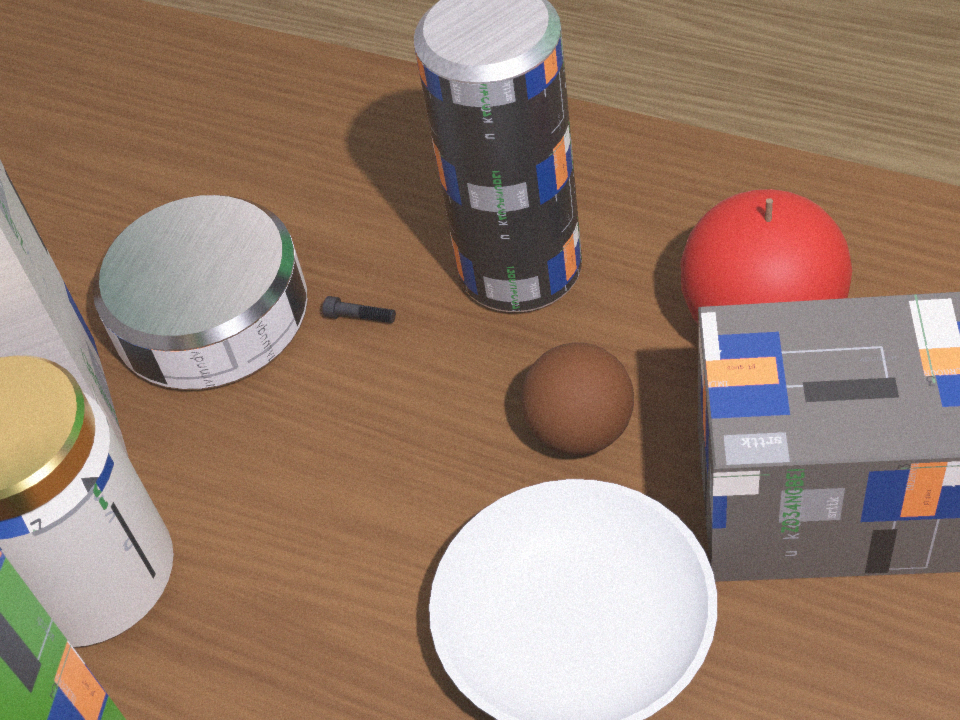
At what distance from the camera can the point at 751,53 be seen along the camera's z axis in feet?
6.06

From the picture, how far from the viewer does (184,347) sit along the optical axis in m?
0.57

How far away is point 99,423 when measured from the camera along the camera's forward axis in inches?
19.25

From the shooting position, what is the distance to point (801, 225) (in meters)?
0.54

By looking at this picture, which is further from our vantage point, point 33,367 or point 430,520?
point 430,520

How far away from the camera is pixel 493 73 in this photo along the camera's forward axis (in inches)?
19.79

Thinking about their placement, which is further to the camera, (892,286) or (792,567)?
(892,286)

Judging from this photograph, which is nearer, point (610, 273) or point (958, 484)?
point (958, 484)

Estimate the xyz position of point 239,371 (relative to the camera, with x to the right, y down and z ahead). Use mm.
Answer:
(-98, 5, 593)

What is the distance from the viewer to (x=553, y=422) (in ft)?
1.75

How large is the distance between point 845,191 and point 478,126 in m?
0.19

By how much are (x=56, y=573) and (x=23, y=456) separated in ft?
0.16

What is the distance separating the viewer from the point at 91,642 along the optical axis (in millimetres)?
526

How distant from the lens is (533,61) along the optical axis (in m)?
0.51

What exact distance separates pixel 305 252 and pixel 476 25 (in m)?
0.16

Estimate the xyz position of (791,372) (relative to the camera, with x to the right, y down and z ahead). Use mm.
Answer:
(103, 4, 480)

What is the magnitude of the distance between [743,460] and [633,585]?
8.0 cm
